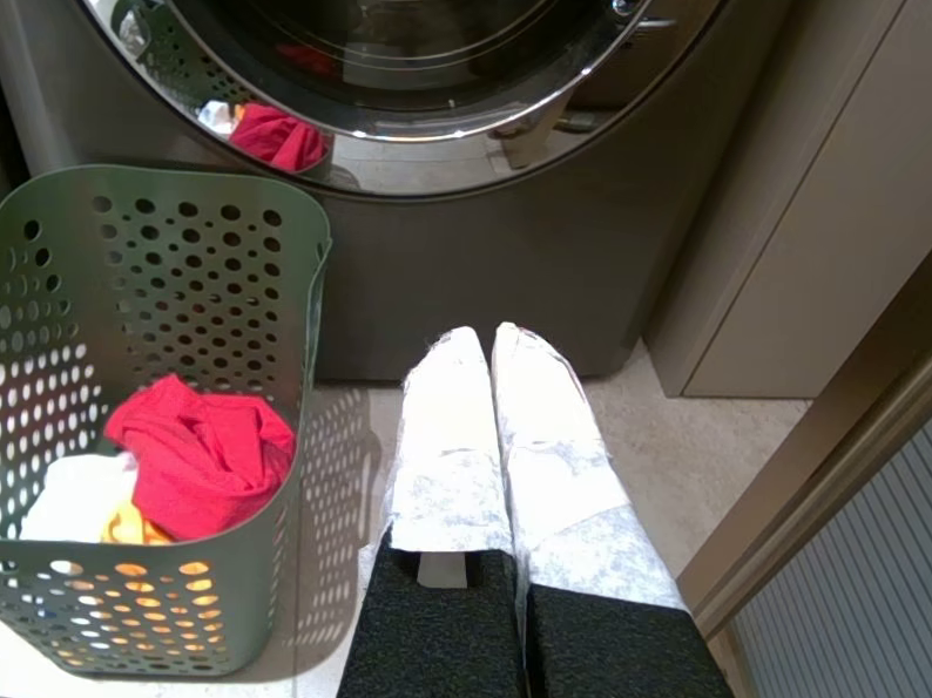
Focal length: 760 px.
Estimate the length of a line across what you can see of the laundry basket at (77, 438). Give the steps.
Physical span: about 42.4 cm
Opposite edges: (52, 659), (109, 167)
Apparent span = sqrt((109 - 52)^2 + (659 - 167)^2) = 495 px
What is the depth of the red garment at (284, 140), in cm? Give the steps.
Physical span: about 7.5 cm
Opposite edges: (241, 119), (320, 159)
Apparent span = sqrt((320 - 241)^2 + (159 - 119)^2) = 89 px
Depth = focal length * physical span / apparent span = 760 * 7.5 / 89 = 64.0 cm
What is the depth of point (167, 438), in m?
0.65
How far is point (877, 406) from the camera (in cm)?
40.5
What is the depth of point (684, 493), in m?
0.90
